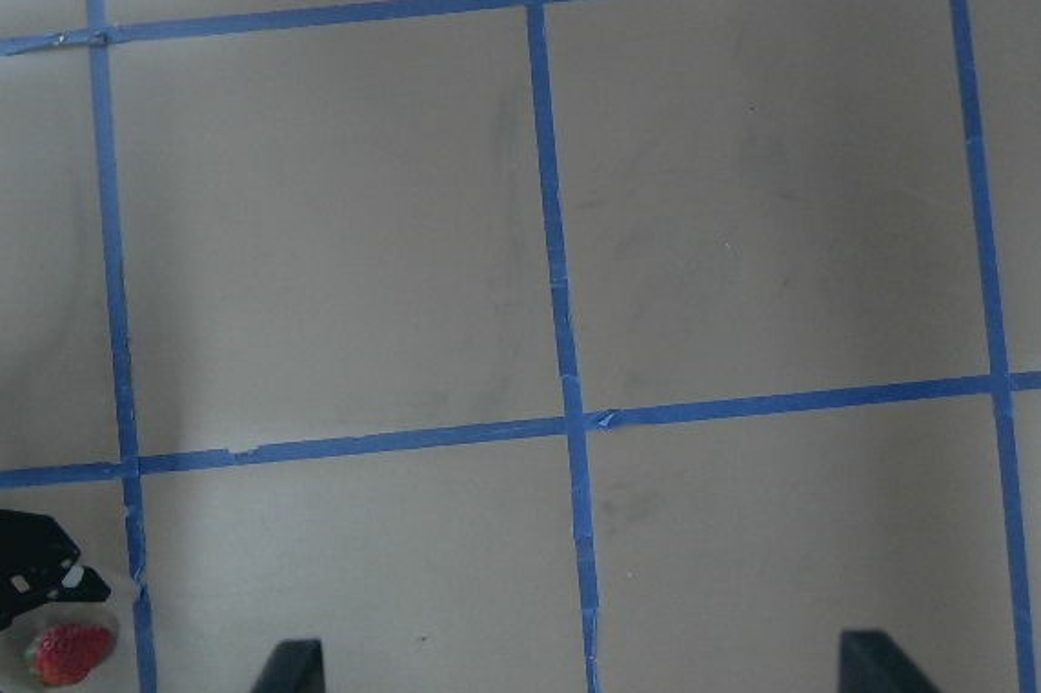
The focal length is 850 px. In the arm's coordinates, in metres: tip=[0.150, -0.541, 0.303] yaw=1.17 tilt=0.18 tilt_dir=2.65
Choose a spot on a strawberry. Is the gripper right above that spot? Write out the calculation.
Strawberry: pixel (66, 652)
Going straight down, the gripper lands at: (533, 500)
Error right in the image ≈ -0.242 m
Error up in the image ≈ -0.069 m
Image right, in the arm's axes = (cos(yaw), sin(yaw)) = (cos(1.17), sin(1.17)) = (0.390, 0.921)
Image up, in the arm's axes = (-sin(yaw), cos(yaw)) = (-0.921, 0.390)
Move = error right · image right + error up · image up = -0.242 · (0.390, 0.921) + (-0.069) · (-0.921, 0.390) = (-0.031, -0.250) m
Target = tip + move = (0.150, -0.541) + (-0.031, -0.250) = (0.119, -0.791) m
Length of the move = √((-0.031)² + (-0.250)²) = 0.252 m
Lined up (within 0.02 m)? 0.252 ≥ 0.02, so no
